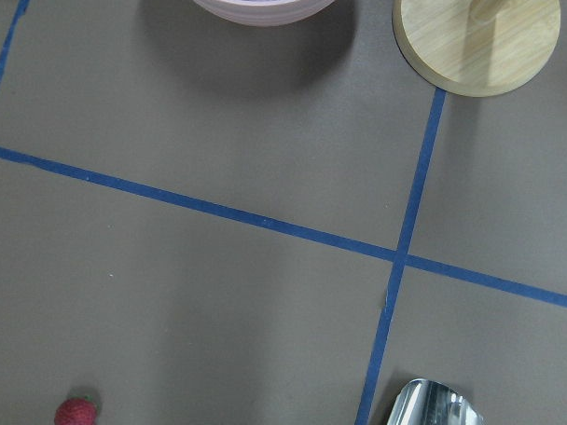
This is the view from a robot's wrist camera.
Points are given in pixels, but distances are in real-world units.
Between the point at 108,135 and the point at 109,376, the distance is 21 centimetres.
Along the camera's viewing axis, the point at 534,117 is 39 centimetres out.
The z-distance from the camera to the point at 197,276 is 38 centimetres.
